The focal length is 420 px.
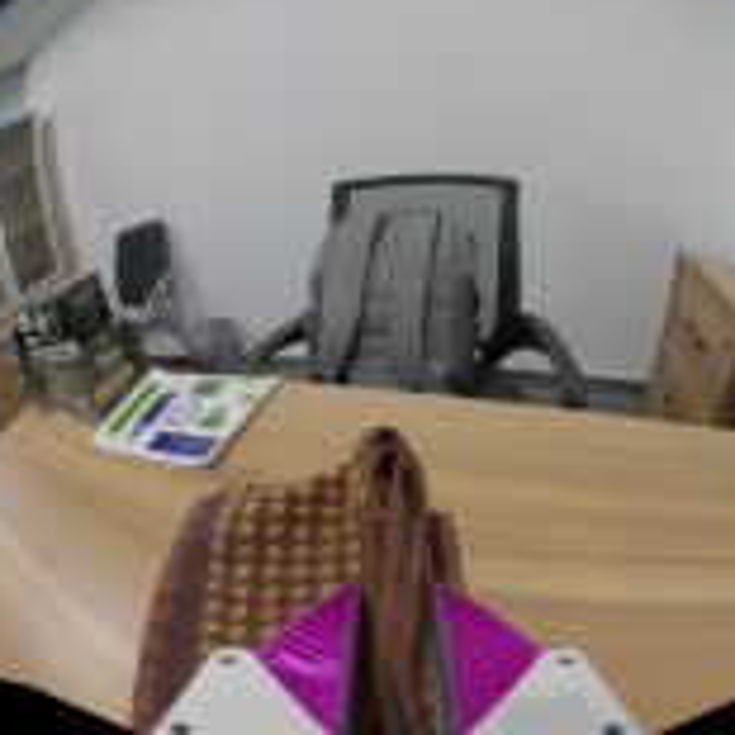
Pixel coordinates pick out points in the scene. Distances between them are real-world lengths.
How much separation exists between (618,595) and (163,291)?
6.023 feet

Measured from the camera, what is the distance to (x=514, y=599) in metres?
0.201

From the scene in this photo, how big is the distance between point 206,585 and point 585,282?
1.437 metres

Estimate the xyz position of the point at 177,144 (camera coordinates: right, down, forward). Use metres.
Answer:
(-0.793, -0.956, 1.398)

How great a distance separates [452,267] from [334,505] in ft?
2.002

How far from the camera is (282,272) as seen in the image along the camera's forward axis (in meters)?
1.611

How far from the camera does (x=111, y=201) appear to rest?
5.332ft

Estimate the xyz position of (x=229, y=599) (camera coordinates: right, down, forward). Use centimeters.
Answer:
(-7.2, 11.3, 17.6)

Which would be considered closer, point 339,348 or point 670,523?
point 670,523

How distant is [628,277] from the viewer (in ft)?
3.962

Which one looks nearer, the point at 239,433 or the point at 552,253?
the point at 239,433

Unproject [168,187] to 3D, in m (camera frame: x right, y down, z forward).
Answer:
(-0.865, -0.810, 1.521)

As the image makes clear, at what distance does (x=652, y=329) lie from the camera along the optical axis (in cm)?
126.1

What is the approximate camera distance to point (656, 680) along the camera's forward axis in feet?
0.433

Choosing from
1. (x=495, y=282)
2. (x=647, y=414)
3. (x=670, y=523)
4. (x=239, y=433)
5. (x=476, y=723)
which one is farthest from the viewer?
(x=647, y=414)

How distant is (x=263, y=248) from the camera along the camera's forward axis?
157.5 cm

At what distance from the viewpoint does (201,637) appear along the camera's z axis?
0.506 ft

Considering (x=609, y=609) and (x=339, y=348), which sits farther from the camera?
(x=339, y=348)

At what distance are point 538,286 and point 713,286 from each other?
2.453 feet

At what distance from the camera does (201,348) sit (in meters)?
1.748

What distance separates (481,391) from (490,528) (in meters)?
0.602

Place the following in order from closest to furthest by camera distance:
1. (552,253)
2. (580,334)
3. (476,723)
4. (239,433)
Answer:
(476,723), (239,433), (552,253), (580,334)

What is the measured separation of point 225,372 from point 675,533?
1836 mm
